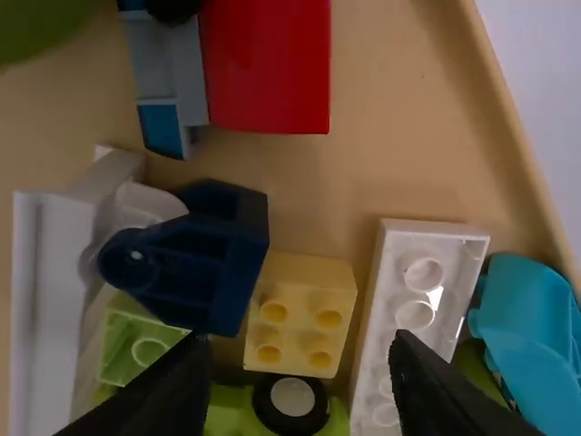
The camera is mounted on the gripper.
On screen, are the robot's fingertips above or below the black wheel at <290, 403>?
Above.
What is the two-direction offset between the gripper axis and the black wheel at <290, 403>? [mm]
Left: 3 mm, down: 46 mm.
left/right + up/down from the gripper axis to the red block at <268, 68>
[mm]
Left: 7 mm, up: 69 mm.
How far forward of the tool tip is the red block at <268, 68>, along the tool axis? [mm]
14 mm.
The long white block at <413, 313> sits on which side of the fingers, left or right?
Right.
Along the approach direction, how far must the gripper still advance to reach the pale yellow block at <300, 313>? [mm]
17 mm.
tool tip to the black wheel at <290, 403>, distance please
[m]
0.050 m.
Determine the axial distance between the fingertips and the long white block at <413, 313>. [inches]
1.0 in.
